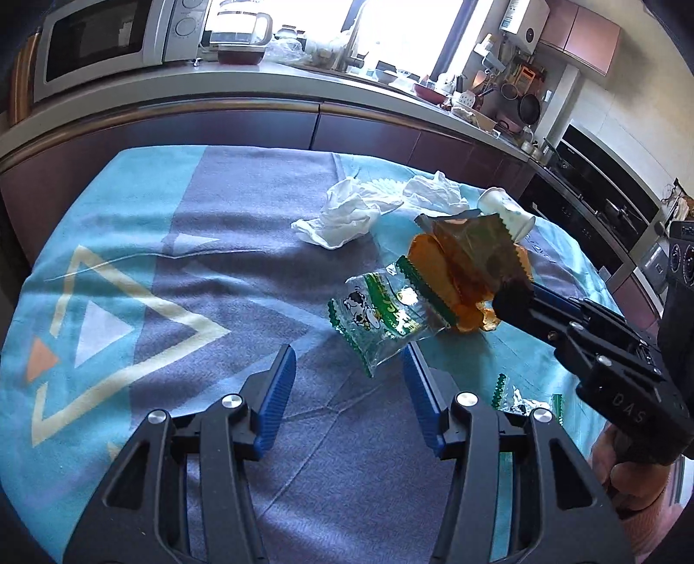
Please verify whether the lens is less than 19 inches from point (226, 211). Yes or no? Yes
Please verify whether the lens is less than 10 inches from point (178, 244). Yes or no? Yes
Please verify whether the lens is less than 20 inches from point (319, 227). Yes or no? Yes
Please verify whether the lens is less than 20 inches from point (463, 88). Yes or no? No
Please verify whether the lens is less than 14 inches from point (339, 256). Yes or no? Yes
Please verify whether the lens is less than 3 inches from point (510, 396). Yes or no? No
